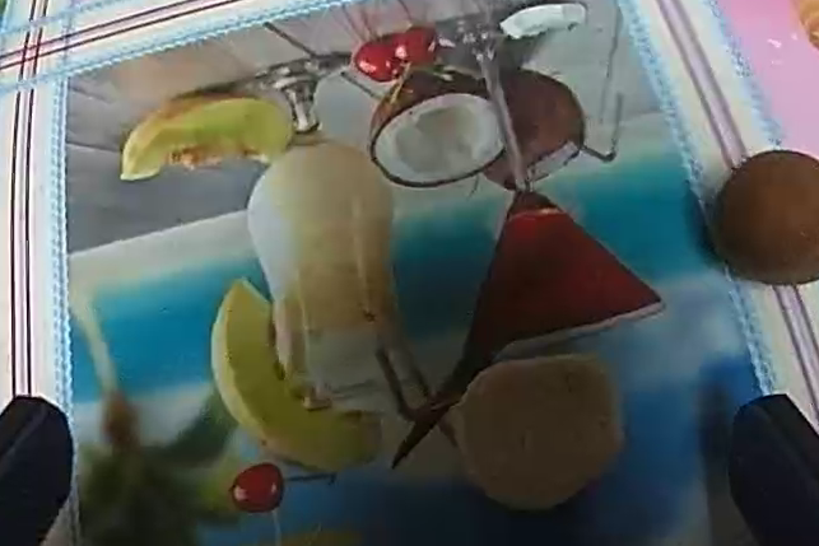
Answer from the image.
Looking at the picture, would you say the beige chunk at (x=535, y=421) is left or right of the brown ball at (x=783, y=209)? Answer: left
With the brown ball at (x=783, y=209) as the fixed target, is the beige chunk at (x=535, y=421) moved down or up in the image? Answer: up
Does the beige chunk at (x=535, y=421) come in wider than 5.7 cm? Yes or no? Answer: no
